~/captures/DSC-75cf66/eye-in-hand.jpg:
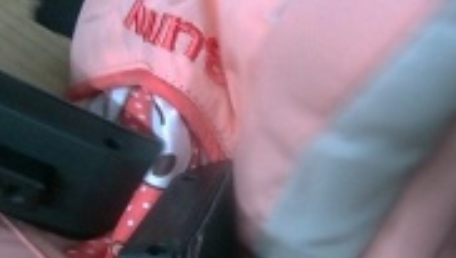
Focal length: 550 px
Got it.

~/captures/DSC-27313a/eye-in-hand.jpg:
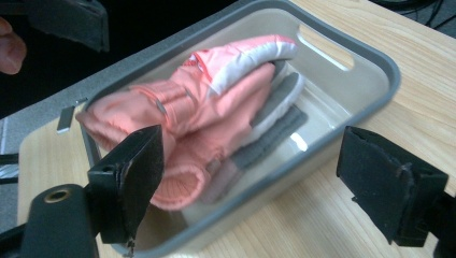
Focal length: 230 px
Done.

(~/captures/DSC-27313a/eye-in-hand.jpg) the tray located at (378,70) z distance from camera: 208mm
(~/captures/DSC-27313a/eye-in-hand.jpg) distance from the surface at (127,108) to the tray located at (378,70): 210mm
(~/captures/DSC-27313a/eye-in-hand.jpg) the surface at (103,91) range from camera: 261mm
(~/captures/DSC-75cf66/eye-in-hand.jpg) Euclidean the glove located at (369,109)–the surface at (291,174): 16mm
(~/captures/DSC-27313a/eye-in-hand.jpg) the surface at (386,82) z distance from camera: 199mm
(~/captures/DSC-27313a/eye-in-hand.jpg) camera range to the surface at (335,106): 281mm
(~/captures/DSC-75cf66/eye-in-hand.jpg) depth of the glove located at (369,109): 67mm
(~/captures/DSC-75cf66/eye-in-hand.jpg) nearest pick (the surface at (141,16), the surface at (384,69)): the surface at (384,69)
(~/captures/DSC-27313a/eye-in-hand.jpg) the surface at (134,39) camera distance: 1342mm
